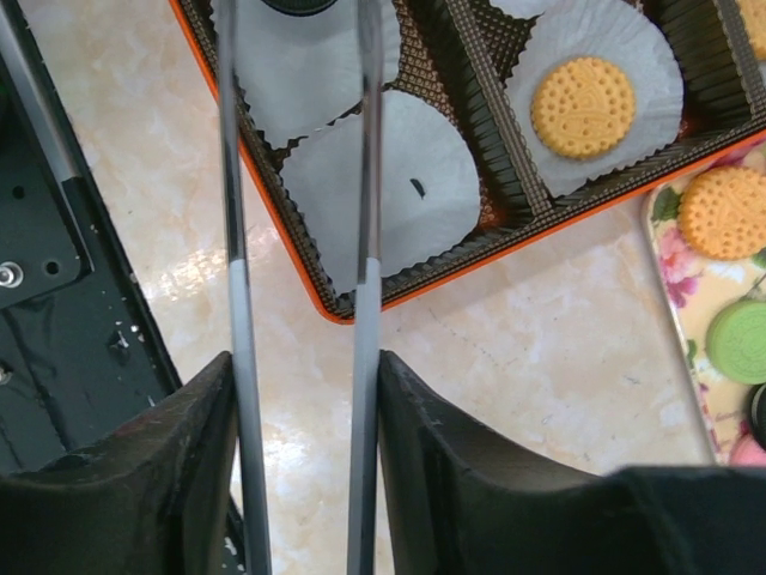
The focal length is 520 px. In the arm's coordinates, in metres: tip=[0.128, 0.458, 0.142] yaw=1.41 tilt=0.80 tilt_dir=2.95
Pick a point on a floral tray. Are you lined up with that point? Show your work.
Floral tray: pixel (705, 284)
Spot straight below the gripper: (305, 312)
Offset right in the picture ≈ 0.212 m
Offset up in the picture ≈ 0.017 m
Picture right, in the arm's axes = (cos(yaw), sin(yaw)) = (cos(1.41), sin(1.41)) = (0.160, 0.987)
Picture up, in the arm's axes = (-sin(yaw), cos(yaw)) = (-0.987, 0.160)
Move = offset right · picture right + offset up · picture up = 0.212 · (0.160, 0.987) + 0.017 · (-0.987, 0.160) = (0.017, 0.212) m
New position = tip + move = (0.128, 0.458) + (0.017, 0.212) = (0.145, 0.670) m
Distance to move = √(0.017² + 0.212²) = 0.213 m
Lined up (within 0.02 m)? 0.213 ≥ 0.02, so no
